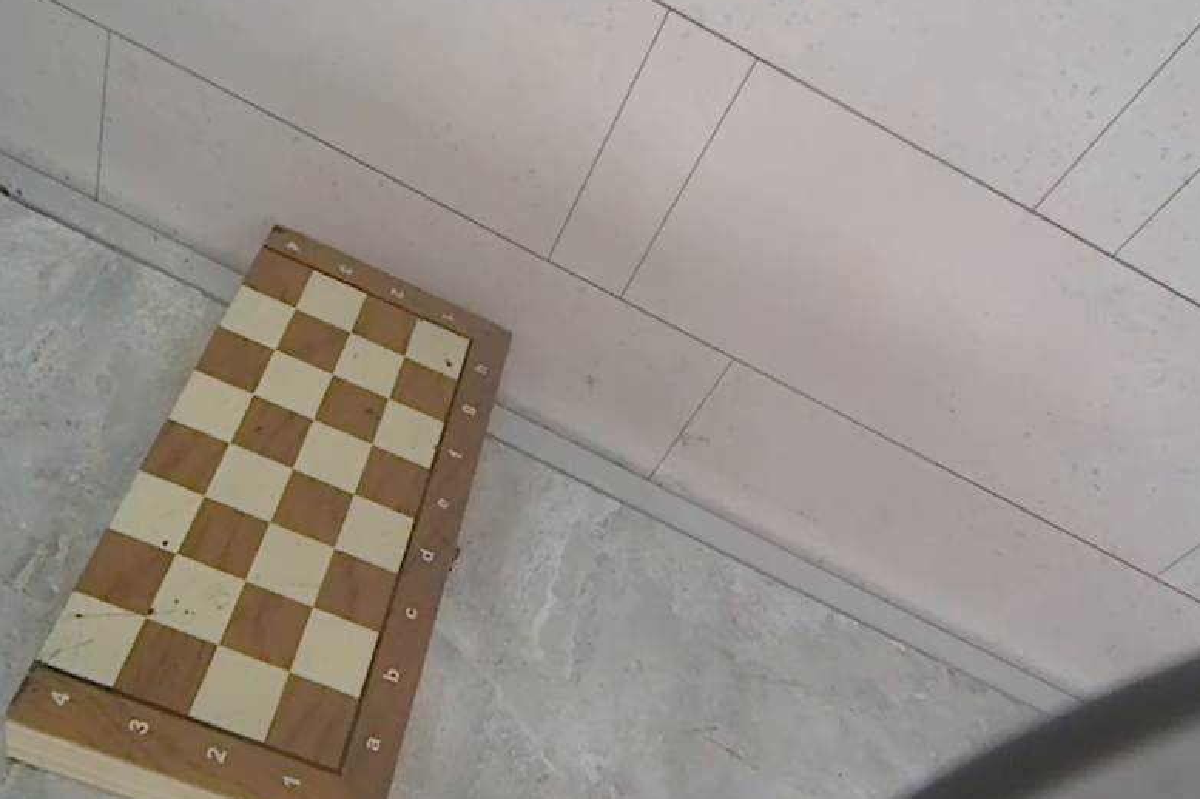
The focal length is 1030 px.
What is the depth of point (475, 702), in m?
0.414
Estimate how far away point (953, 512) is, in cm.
51.5
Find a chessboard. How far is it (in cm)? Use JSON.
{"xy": [225, 671], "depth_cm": 35.0}
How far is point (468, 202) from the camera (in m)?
0.465
